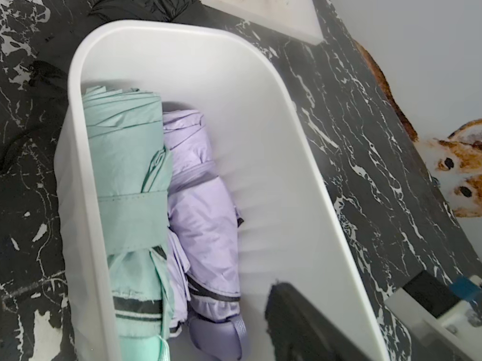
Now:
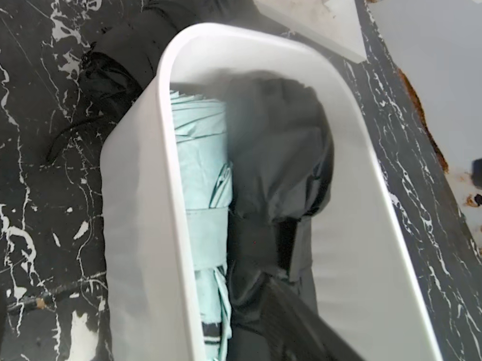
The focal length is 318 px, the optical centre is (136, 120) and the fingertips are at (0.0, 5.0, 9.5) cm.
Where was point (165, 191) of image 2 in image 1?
[79, 180]
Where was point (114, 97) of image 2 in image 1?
[59, 101]
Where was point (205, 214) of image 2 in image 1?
[137, 198]
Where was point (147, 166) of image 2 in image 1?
[72, 158]
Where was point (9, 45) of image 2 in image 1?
out of view
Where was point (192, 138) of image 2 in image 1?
[119, 128]
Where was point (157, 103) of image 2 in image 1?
[70, 98]
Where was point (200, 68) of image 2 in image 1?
[128, 63]
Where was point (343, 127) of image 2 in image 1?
[272, 104]
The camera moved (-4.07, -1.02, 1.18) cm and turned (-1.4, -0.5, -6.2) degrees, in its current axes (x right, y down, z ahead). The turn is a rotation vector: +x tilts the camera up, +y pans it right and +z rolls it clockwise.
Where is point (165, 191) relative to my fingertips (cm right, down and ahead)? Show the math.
Same point in image 1: (79, 180)
Lens distortion: small
With the camera's turn undone = (79, 180) rotated by (1.4, 0.5, 6.2) degrees = (76, 166)
Parallax in x = 76 - 165 = -89 px
Pixels from centre = 76 - 136 = -60 px
Depth = (focal length × move right - pixels from centre × move ahead) / parallax = (318 × (-4.07) - (-60) × 1.18) / (-89) = (-1294.26 - (-70.8)) / (-89) = -1223.46 / (-89) = 13.7 cm
Right of the camera ≈ 1.3 cm
Down from the camera ≈ 2.8 cm
From the fingertips = (right, down, depth) - fingertips = (1.3, 2.8, 13.7) - (0.0, 5.0, 9.5) = (1.3, -2.2, 4.2) cm
Between the fingers? no
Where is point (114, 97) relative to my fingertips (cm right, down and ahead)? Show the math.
Same point in image 1: (59, 101)
Lens distortion: small
With the camera's turn undone = (59, 101) rotated by (1.4, 0.5, 6.2) degrees = (65, 85)
Parallax in x = 65 - 114 = -49 px
Pixels from centre = 65 - 136 = -71 px
Depth = (focal length × move right - pixels from centre × move ahead) / parallax = (318 × (-4.07) - (-71) × 1.18) / (-49) = (-1294.26 - (-83.78)) / (-49) = -1210.48 / (-49) = 24.7 cm
Right of the camera = (x - centre x) × depth / focal length = (114 - 136) × 24.7 / 318 = -1.7 cm
Down from the camera = (y - centre y) × depth / focal length = (97 - 120) × 24.7 / 318 = -1.8 cm
From the fingertips = (right, down, depth) - fingertips = (-1.7, -1.8, 24.7) - (0.0, 5.0, 9.5) = (-1.7, -6.8, 15.2) cm
Between the fingers? no
